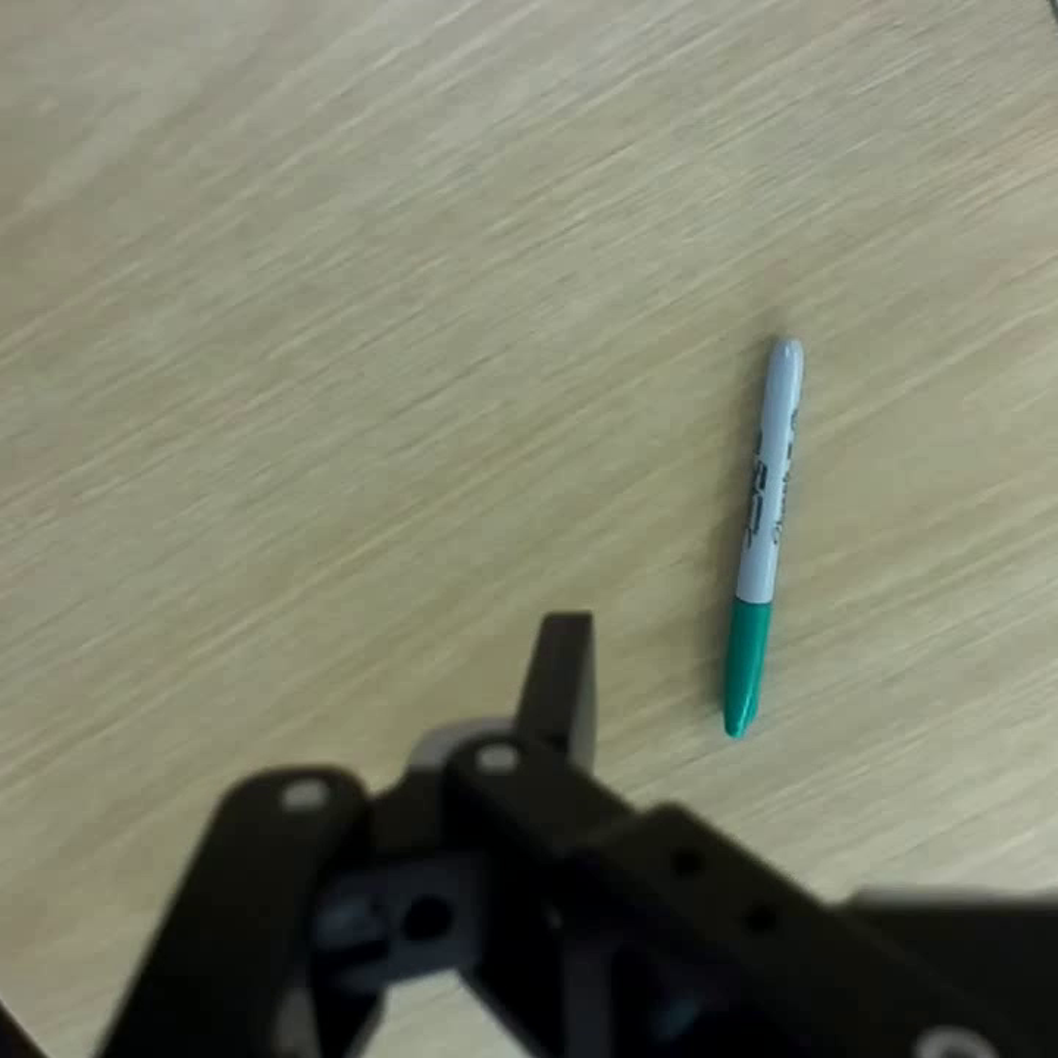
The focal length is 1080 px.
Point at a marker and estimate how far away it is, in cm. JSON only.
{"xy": [760, 538], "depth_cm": 33.4}
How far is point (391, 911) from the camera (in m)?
0.112
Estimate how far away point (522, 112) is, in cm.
30.4
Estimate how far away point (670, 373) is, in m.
0.331
